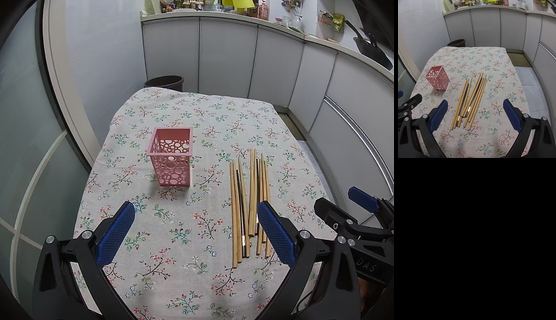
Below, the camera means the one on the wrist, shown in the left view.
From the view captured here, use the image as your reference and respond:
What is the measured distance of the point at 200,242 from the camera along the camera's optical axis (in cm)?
23.9

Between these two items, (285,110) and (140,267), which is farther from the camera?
(285,110)

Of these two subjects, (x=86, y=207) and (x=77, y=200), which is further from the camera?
(x=77, y=200)

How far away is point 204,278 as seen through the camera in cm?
19.2

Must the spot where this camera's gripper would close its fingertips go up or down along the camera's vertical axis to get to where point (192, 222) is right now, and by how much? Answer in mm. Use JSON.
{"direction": "down", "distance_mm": 78}

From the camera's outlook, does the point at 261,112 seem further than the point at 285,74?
No

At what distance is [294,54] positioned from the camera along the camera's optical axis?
751 mm

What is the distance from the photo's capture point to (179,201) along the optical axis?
29.5 centimetres

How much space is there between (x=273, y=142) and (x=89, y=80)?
70.5 cm

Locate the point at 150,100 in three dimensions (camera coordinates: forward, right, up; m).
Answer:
(0.538, -0.179, 0.236)

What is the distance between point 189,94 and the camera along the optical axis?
606 mm

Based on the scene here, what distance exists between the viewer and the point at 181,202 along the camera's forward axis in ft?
0.96

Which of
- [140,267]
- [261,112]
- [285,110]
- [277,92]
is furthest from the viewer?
[285,110]

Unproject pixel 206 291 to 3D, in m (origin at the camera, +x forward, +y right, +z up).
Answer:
(0.175, 0.015, -0.207)

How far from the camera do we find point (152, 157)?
25.0 cm

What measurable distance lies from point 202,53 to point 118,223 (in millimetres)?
1114

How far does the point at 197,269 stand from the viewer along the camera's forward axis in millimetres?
204

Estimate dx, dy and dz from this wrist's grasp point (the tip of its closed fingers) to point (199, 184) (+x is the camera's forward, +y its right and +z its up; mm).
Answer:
(194, 5, -16)

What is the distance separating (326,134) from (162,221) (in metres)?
0.99

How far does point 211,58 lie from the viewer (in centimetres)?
88.7

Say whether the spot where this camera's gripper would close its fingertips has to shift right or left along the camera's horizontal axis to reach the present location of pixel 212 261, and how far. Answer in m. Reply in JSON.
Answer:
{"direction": "right", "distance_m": 0.026}

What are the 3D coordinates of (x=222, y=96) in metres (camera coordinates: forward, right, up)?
(0.608, 0.111, 0.279)

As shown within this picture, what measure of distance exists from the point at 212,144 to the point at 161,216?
232mm

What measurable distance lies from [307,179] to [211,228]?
0.931ft

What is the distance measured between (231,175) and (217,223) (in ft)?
0.39

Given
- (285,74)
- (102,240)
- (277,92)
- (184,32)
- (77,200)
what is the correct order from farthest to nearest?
(277,92)
(285,74)
(184,32)
(77,200)
(102,240)

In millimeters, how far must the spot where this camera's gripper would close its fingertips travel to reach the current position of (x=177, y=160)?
135
